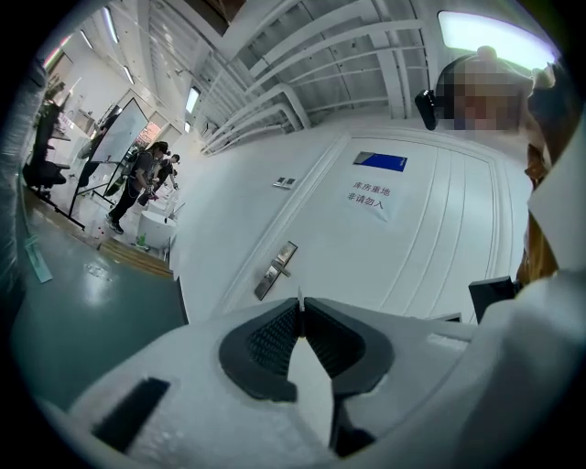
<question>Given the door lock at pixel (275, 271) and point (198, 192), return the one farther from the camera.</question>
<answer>Point (198, 192).</answer>
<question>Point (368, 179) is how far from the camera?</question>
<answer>Approximately 0.647 m.</answer>
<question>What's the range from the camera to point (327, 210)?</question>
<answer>Approximately 0.698 m.</answer>
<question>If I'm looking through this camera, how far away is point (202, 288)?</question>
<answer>Approximately 0.959 m.</answer>
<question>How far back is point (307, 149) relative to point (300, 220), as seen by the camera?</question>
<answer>Approximately 0.300 m.</answer>
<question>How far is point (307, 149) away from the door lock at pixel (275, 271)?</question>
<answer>Approximately 0.995 m.</answer>
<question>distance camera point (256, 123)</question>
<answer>Approximately 1.671 m.</answer>
